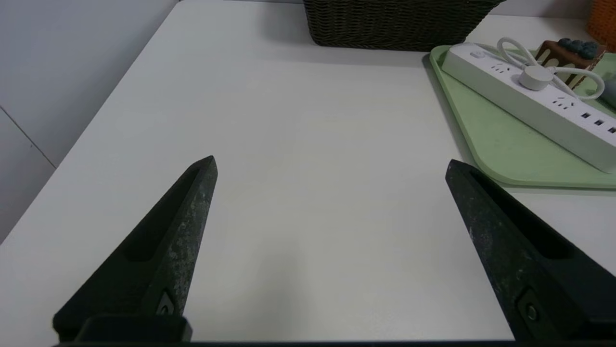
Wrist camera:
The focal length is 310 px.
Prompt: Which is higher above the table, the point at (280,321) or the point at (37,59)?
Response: point at (37,59)

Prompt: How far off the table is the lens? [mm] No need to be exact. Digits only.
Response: 233

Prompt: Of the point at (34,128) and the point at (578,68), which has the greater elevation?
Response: point at (578,68)

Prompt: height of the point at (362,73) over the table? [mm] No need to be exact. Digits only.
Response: 0

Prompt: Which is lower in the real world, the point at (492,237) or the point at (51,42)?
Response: point at (51,42)

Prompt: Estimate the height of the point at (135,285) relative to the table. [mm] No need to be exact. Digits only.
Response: 166

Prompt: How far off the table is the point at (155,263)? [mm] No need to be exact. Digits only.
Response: 164

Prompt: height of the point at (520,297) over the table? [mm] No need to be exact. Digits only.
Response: 156

